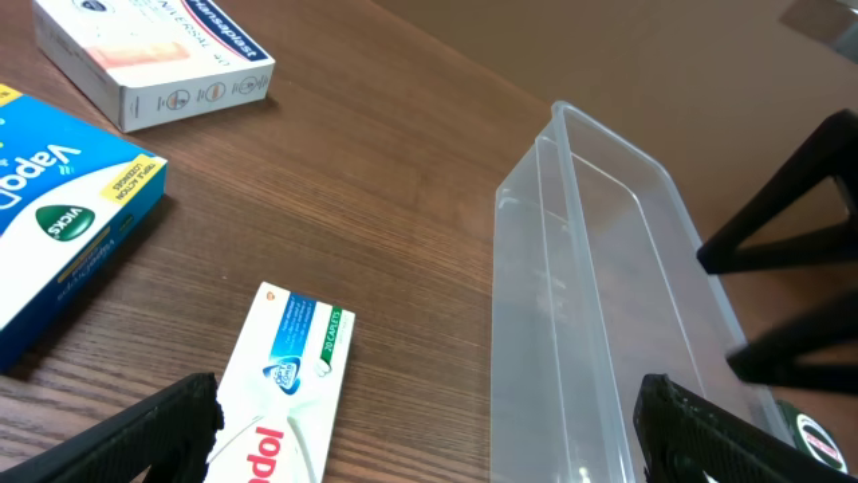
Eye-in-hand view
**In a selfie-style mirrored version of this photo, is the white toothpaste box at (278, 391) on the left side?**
no

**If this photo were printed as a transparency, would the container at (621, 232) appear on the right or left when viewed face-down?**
left

